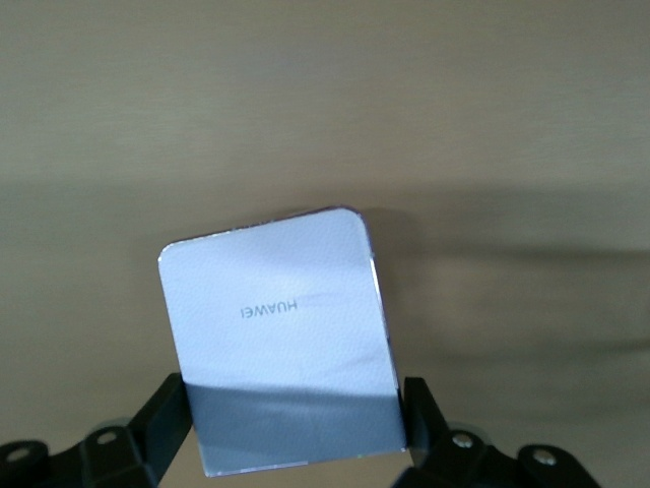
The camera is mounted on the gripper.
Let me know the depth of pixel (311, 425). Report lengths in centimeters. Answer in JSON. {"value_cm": 13.4}
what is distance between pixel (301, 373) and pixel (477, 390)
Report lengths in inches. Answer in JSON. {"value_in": 3.5}
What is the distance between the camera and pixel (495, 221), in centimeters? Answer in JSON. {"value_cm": 16.0}
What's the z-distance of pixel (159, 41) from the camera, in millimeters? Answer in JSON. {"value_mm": 158}
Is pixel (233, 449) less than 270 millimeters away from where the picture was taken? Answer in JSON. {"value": true}
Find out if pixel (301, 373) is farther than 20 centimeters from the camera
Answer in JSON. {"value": false}
